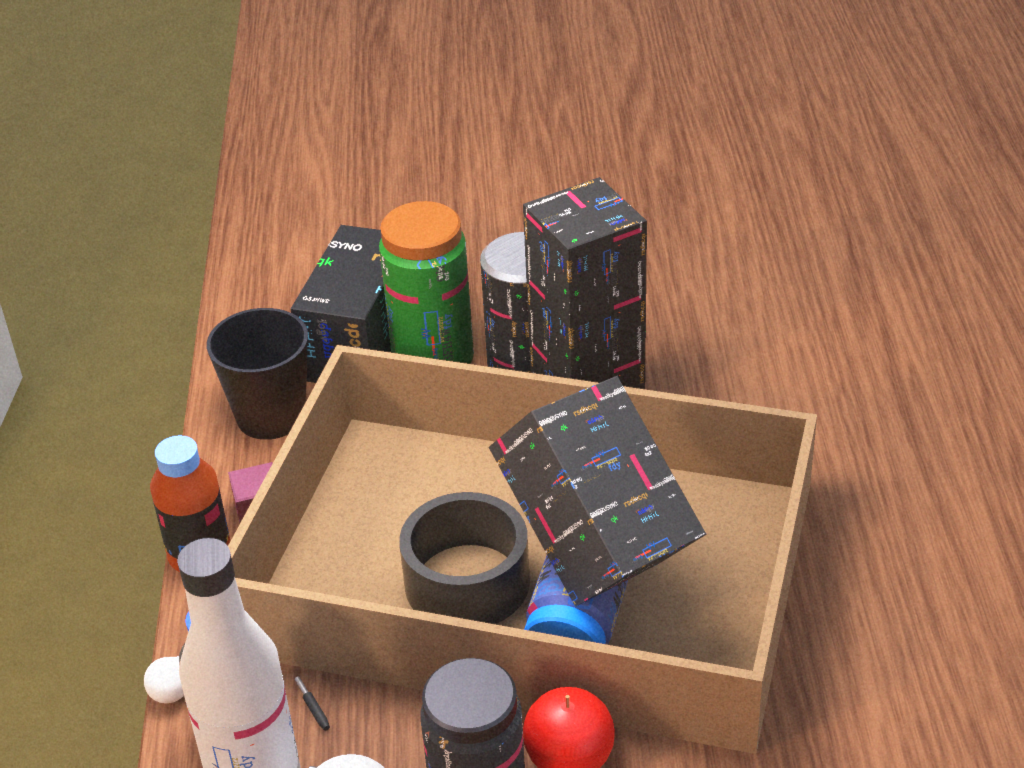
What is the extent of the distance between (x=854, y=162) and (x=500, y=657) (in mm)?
734

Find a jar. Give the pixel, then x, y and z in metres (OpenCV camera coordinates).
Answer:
[472, 717], at (-0.024, 0.205, 1.051)

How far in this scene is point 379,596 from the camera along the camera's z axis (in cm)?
125.3

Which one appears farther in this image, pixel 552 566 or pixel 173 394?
pixel 173 394

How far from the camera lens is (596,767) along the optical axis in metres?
1.107

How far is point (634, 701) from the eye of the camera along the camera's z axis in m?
1.135

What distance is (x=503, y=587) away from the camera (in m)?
1.209

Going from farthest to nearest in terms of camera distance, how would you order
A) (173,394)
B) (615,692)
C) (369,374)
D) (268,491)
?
(173,394)
(369,374)
(268,491)
(615,692)

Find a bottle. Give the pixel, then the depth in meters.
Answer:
(186, 497), 1.233 meters

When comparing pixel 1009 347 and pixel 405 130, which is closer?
pixel 1009 347

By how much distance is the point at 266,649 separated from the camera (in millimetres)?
1025

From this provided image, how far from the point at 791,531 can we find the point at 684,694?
0.146 meters

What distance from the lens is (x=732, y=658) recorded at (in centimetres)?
119.5

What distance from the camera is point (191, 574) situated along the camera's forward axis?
965 mm

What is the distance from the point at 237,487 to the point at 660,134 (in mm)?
634

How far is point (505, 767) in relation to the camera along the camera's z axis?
107.6 cm

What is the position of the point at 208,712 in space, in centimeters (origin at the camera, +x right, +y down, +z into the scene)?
(-18.1, 19.6, 102.1)

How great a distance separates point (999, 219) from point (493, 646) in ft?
2.350

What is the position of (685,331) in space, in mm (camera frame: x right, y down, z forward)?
(149, -45, 1474)
